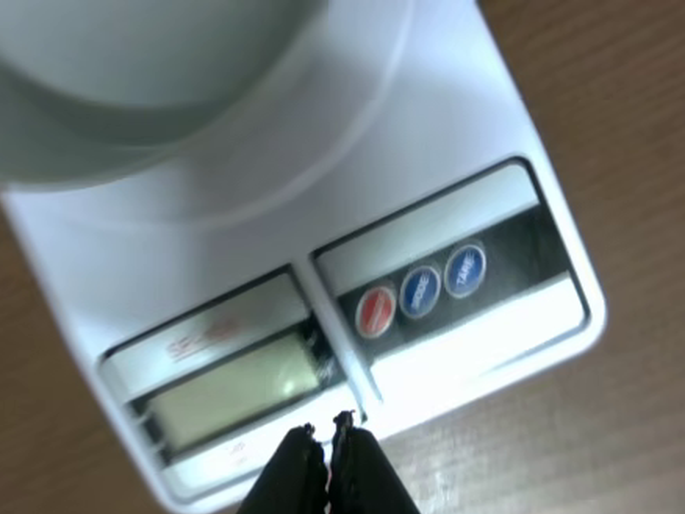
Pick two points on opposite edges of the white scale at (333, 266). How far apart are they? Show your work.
True size ≈ 15.2 cm
Opposite edges: (71, 353), (538, 140)
Size in the image = √((538 − 71)² + (353 − 140)²) = 513 px
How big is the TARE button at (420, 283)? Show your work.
True size ≈ 1.5 cm
Opposite edges: (420, 266), (420, 317)
Size in the image = 317 − 266 = 51 px
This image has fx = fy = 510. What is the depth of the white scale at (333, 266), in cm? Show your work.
Distance from the camera = focal length × true size / size in the image = 510 × 15.2 / 513 = 15.1 cm
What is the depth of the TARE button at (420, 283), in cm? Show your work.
Distance from the camera = focal length × true size / size in the image = 510 × 1.5 / 51 = 15.0 cm
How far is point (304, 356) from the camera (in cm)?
15.3
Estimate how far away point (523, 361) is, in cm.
15.2
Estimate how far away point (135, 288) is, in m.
0.152
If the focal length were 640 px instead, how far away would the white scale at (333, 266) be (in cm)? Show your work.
Distance from the camera = focal length × true size / size in the image = 640 × 15.2 / 513 = 19.0 cm
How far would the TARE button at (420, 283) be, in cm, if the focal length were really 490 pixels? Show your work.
Distance from the camera = focal length × true size / size in the image = 490 × 1.5 / 51 = 14.4 cm
